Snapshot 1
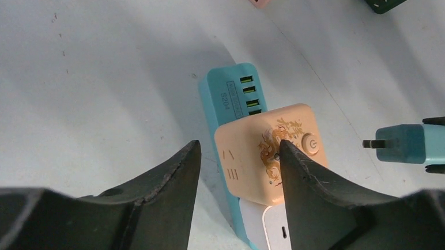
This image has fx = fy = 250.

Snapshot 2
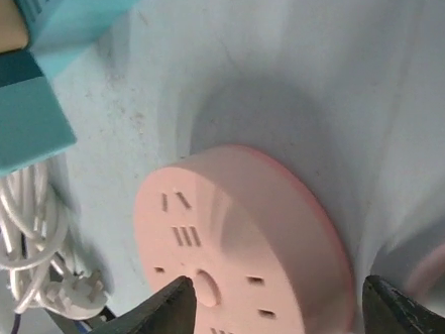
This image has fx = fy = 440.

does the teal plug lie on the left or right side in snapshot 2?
Left
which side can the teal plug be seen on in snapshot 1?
Right
